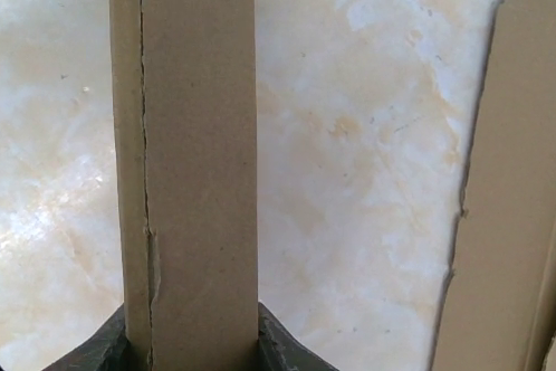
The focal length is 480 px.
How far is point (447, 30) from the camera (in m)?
0.243
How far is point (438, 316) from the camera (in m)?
0.262
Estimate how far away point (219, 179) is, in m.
0.103
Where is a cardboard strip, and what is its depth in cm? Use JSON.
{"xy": [182, 15], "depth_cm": 9.7}
